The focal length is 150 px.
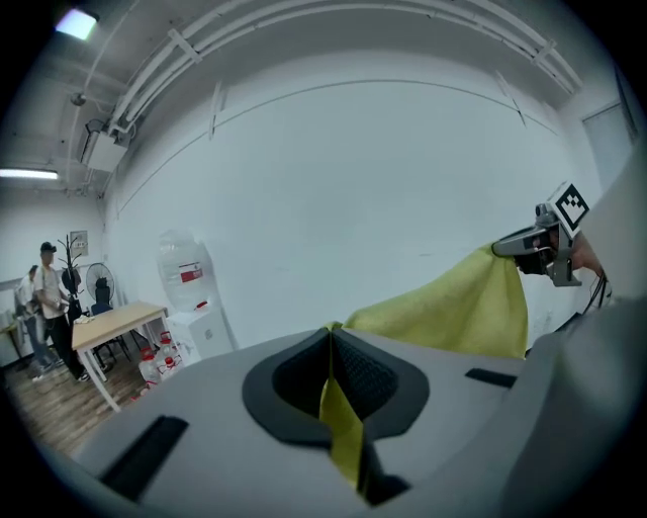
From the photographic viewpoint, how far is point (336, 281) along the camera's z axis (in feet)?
2.497

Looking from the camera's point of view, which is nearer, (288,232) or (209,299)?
(288,232)

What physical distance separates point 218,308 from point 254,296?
0.321 metres

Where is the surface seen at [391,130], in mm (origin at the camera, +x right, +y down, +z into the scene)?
(348, -668, 623)

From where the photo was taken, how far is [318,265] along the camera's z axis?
766 mm

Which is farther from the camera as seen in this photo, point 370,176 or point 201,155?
point 201,155

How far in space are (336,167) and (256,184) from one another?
45.0 centimetres

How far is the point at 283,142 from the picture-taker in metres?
0.717

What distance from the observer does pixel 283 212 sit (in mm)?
763

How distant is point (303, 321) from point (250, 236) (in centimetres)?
56.8

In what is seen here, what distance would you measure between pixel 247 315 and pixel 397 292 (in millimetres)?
898

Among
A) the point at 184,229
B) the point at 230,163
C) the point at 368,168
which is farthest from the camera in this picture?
the point at 184,229

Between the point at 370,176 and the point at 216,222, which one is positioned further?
the point at 216,222

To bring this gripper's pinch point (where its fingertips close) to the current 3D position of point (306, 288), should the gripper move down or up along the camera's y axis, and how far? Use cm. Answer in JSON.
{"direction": "down", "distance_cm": 11.3}

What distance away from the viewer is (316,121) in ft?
2.214

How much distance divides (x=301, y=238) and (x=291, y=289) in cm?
28.4

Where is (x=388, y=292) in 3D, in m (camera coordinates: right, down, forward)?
(0.320, 0.179, 0.725)

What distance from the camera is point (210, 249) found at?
0.867 m

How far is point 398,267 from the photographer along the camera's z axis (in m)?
0.705

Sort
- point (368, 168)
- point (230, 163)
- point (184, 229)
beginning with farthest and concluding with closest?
point (184, 229)
point (230, 163)
point (368, 168)

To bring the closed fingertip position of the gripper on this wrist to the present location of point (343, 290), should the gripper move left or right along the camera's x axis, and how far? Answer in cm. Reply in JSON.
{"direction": "right", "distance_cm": 8.3}

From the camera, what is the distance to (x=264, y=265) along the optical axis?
0.815 metres

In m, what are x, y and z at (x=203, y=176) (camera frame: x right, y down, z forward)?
(-0.844, -0.562, 0.820)

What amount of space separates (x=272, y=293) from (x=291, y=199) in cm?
52.7

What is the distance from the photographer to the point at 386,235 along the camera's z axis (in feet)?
2.292

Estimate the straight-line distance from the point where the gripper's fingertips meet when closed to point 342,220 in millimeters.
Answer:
661

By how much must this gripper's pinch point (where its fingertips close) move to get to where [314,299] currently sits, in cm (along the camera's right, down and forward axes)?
(-6.3, 17.3, 68.1)
